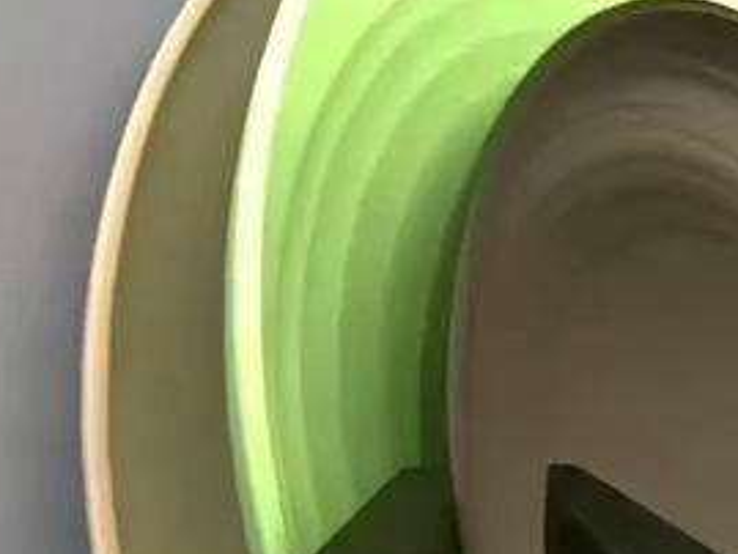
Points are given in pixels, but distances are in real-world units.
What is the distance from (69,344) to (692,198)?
126 millimetres

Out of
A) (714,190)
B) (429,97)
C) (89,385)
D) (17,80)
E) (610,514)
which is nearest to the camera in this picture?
(610,514)

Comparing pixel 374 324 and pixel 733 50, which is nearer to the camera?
pixel 374 324

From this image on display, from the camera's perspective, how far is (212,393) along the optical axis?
116mm

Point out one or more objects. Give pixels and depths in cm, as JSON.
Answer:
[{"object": "large grey plate", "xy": [155, 338], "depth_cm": 11.7}]

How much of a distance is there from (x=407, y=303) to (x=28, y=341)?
0.058 m

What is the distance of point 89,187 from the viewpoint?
0.443ft

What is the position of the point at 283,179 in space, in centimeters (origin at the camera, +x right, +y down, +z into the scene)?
(-1.2, -1.4, 13.2)

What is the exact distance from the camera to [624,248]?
6.69 inches

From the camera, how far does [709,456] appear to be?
6.58 inches

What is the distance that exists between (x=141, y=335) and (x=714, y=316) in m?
0.118

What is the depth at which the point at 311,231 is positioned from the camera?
13.8cm

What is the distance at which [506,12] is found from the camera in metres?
0.178

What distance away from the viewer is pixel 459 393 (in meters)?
0.123

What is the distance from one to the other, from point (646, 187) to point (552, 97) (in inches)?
1.34

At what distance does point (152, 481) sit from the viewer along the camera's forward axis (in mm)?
110

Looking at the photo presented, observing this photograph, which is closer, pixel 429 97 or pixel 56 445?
pixel 56 445

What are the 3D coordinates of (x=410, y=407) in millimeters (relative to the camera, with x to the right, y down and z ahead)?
(7, 21, 138)
